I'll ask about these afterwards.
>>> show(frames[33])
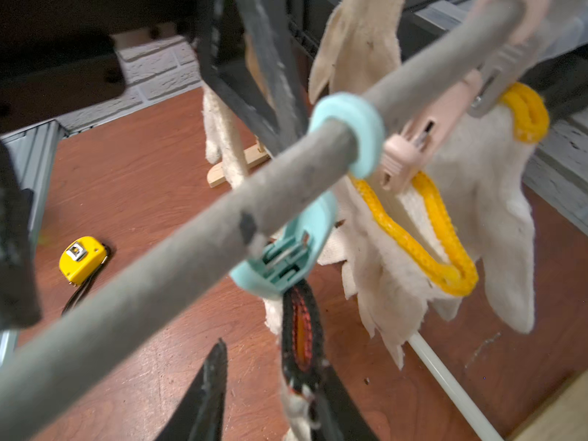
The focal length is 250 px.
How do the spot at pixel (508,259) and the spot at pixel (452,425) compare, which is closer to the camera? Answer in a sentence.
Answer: The spot at pixel (508,259) is the nearer one.
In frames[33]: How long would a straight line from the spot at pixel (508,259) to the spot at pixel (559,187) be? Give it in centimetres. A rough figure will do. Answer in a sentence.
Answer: My estimate is 30 centimetres.
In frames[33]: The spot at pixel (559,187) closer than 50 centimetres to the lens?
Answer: yes
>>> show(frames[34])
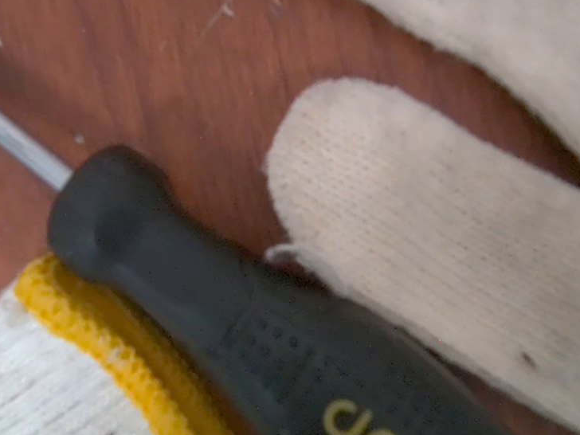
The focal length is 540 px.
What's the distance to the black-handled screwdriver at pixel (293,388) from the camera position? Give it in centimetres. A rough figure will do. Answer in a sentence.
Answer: That's 7 centimetres.
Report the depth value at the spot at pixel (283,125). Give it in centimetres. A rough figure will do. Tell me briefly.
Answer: Estimated at 8 centimetres.
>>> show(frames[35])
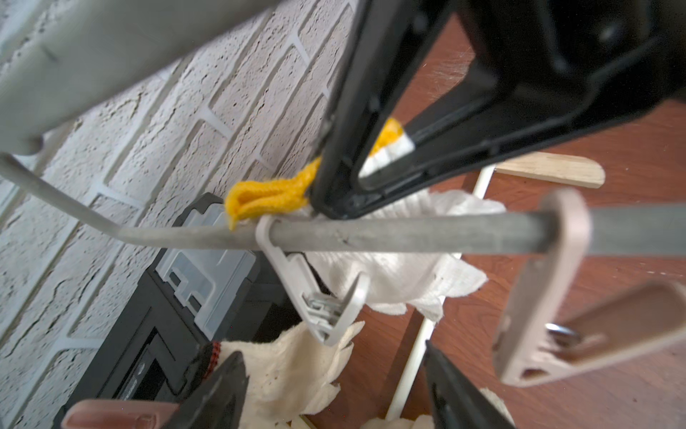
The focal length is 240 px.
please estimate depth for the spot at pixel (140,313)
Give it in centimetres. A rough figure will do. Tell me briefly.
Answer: Approximately 28 centimetres.
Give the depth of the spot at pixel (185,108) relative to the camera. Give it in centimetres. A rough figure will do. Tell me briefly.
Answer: Maybe 29 centimetres.
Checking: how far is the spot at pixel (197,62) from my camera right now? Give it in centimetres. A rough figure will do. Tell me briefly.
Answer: 28 centimetres or so.
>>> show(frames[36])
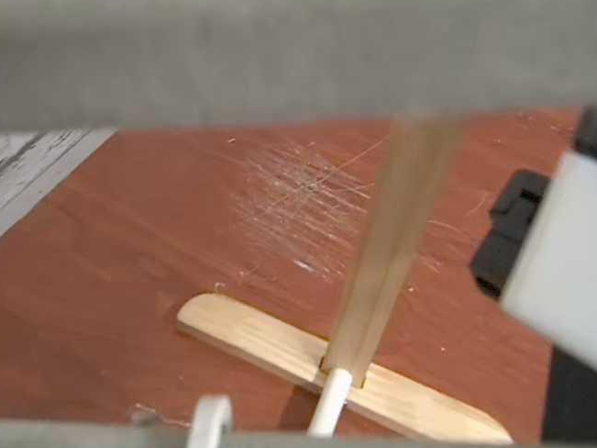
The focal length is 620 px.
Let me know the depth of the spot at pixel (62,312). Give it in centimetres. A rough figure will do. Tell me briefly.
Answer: 42 centimetres.
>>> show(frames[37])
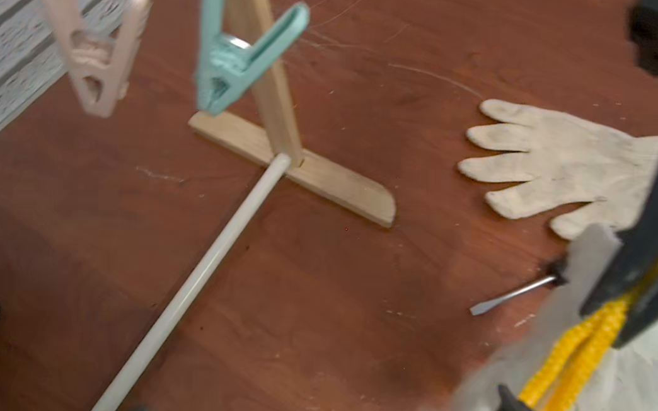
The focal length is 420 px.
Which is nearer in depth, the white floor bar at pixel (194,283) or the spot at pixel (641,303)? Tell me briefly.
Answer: Looks like the spot at pixel (641,303).
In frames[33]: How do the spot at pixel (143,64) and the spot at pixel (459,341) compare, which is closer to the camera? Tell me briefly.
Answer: Should be the spot at pixel (459,341).
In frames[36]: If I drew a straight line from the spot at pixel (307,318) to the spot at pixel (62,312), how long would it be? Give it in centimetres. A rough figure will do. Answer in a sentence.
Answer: I'd say 17 centimetres.
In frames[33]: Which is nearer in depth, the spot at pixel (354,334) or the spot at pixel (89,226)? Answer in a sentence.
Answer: It's the spot at pixel (354,334).
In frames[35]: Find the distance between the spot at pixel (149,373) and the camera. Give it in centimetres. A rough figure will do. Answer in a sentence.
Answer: I'd estimate 25 centimetres.
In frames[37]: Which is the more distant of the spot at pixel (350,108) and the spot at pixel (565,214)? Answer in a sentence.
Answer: My answer is the spot at pixel (350,108).
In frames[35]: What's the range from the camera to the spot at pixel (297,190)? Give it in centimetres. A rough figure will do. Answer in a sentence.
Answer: It's roughly 8 centimetres from the lens.
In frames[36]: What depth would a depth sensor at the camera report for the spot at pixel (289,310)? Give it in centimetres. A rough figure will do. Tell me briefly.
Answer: Looks like 45 centimetres.
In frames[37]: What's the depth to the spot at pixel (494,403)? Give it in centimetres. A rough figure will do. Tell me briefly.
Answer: Looks like 25 centimetres.
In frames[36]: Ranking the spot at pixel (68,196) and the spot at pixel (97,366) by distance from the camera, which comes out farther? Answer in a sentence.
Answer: The spot at pixel (68,196) is more distant.
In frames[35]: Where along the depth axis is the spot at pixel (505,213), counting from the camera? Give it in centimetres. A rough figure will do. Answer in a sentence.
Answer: It's roughly 6 centimetres from the lens.
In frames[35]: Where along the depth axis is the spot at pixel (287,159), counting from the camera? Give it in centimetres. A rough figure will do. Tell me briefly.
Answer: Maybe 43 centimetres.
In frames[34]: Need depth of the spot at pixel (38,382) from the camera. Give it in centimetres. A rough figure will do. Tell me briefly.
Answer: About 8 centimetres.
